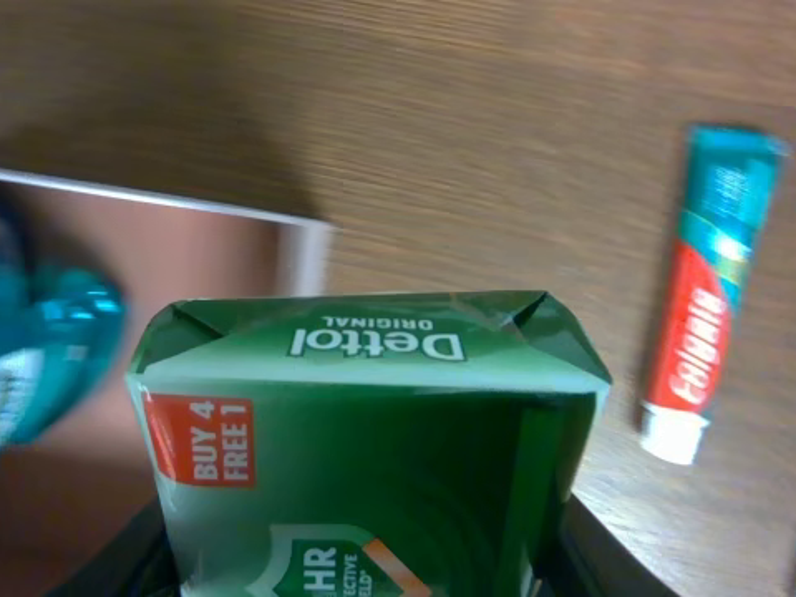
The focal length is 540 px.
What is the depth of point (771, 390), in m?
0.251
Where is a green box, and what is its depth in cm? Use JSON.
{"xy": [367, 422], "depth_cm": 5.7}
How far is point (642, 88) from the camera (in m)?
0.238
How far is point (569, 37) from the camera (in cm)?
23.7
